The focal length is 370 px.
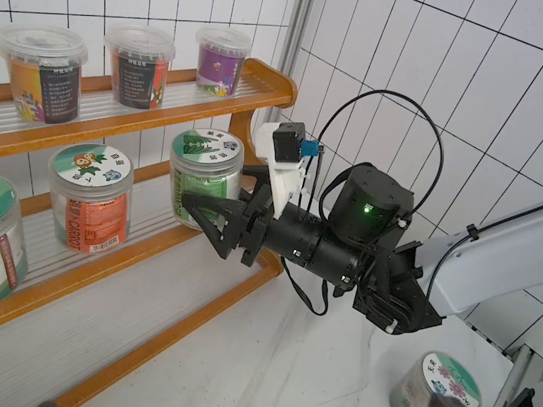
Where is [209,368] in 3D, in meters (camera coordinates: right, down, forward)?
(-0.085, 0.210, 0.493)

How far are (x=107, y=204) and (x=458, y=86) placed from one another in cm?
64.3

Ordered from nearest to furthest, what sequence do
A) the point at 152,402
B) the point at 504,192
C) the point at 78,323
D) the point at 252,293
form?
1. the point at 152,402
2. the point at 78,323
3. the point at 252,293
4. the point at 504,192

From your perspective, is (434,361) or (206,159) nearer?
(206,159)

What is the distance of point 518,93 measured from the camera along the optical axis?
65.0 centimetres

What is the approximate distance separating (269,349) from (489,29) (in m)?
0.61

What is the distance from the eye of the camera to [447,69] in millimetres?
711

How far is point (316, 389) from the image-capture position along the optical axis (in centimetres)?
52.2

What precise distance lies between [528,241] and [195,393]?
39.0cm

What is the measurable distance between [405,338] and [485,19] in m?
0.52

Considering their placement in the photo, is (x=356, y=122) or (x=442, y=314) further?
(x=356, y=122)

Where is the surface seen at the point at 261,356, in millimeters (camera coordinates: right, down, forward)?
(-17, 206, 531)

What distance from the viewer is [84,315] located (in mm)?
484

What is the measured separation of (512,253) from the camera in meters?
0.33

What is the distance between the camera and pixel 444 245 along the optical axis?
374 millimetres

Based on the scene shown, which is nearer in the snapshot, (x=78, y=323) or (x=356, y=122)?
(x=78, y=323)

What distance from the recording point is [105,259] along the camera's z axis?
1.229ft

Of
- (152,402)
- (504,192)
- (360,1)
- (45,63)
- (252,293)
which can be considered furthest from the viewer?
(360,1)

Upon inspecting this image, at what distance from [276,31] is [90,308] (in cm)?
71.2

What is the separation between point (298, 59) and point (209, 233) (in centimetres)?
65.7

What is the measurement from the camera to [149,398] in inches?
17.27

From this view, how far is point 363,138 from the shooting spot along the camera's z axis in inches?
33.02

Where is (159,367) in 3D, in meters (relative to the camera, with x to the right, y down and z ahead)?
(-0.147, 0.201, 0.469)
